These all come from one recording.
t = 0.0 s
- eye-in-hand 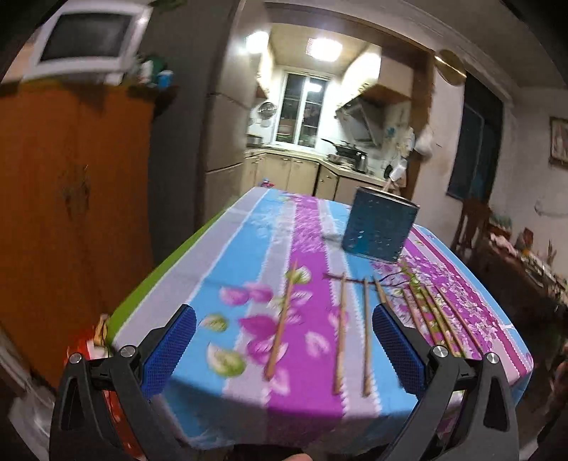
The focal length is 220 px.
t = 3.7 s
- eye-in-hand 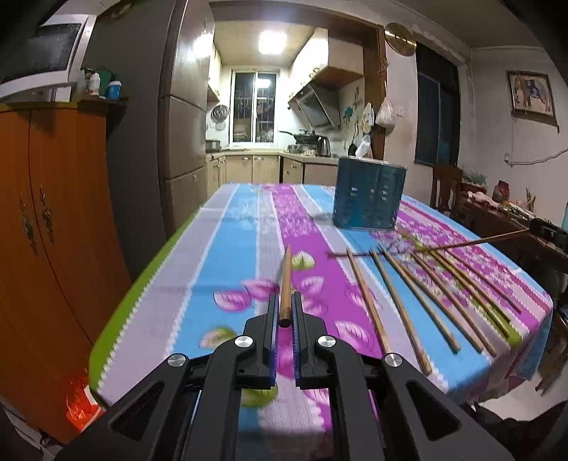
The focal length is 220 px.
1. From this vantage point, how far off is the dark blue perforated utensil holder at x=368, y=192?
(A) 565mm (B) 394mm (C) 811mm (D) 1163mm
B
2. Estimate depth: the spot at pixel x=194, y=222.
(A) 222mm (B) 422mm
B
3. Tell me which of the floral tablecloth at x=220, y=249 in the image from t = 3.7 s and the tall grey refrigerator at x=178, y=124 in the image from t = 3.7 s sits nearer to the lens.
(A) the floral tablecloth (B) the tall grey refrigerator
A
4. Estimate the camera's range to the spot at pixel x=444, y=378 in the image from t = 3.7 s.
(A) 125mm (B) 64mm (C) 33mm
A
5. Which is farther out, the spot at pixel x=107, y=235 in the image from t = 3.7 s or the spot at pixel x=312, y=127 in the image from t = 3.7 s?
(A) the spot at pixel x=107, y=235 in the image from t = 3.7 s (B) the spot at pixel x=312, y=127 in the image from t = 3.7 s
B
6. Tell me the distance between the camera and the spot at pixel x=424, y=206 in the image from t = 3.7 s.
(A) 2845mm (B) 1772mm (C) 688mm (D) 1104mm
C
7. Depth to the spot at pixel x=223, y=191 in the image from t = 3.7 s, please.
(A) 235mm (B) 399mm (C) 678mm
C
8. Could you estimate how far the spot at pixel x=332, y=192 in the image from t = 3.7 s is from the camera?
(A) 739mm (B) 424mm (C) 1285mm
A
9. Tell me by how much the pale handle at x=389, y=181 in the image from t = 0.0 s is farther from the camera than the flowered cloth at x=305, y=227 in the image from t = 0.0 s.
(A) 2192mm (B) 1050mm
B
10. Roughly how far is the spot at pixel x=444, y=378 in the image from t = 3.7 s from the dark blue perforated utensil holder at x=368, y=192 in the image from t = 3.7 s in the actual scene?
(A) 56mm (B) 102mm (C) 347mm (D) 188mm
C
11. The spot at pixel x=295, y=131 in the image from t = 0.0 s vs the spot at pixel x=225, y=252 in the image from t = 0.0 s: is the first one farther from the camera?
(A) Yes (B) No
A
